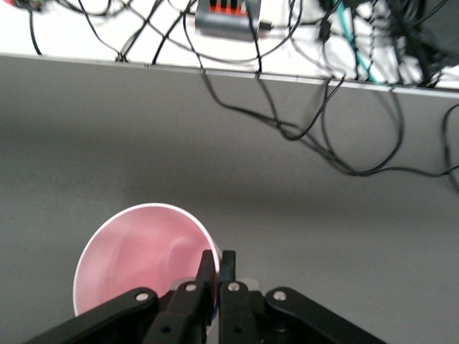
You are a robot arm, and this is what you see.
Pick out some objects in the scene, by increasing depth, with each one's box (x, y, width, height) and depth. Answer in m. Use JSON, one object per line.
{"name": "gray electronic device", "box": [195, 0, 66, 40], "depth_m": 0.396}
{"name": "black cable", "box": [441, 104, 18, 88], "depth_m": 0.398}
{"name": "black cable", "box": [120, 0, 44, 60], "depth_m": 0.410}
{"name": "black cable", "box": [392, 36, 11, 49], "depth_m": 0.419}
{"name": "black cable", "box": [350, 7, 20, 74], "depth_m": 0.420}
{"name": "teal cable", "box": [333, 0, 49, 84], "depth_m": 0.422}

